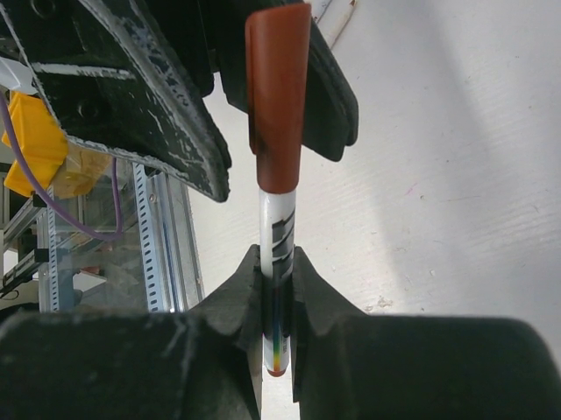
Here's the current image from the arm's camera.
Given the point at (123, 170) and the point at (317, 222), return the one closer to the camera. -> The point at (317, 222).
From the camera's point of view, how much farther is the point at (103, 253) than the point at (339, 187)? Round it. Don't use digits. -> Thirty-one centimetres.
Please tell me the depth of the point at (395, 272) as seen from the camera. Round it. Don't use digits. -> Twenty-five centimetres.
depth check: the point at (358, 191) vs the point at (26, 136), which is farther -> The point at (26, 136).
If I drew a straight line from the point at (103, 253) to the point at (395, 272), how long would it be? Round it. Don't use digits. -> Fifty-two centimetres.
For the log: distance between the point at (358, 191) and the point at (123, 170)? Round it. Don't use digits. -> Forty-one centimetres.
